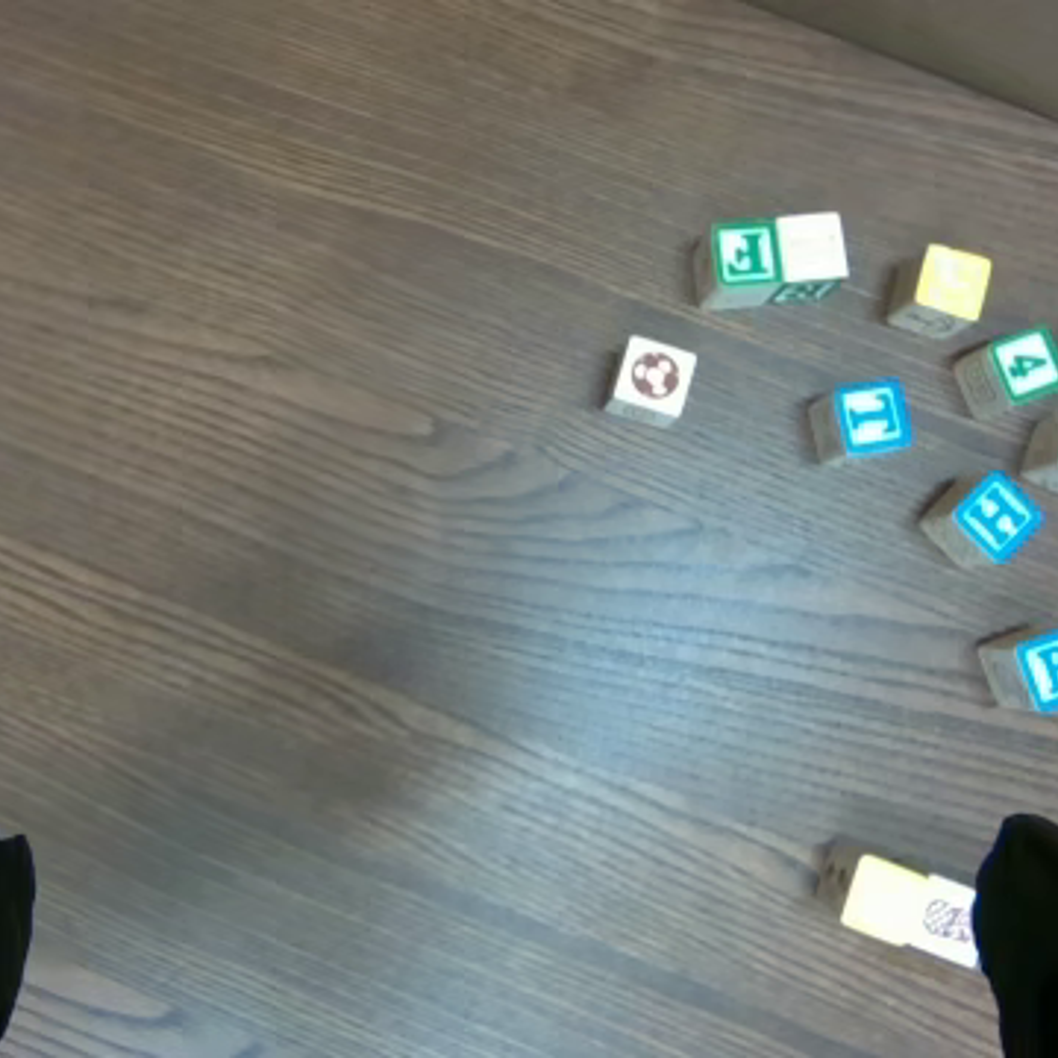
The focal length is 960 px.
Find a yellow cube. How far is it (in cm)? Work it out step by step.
Pixel: (938, 304)
Edge pixels: (928, 336), (951, 248)
Apparent size = sqrt((951 - 928)**2 + (336 - 248)**2) = 91 px
Actual size ~ 4.0 cm
Distance from the camera = focal length * actual size / apparent size = 960 * 4.0 / 91 = 42.2 cm
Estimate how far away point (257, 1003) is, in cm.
41.4
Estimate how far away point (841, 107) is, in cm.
47.1
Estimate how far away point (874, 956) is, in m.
0.426
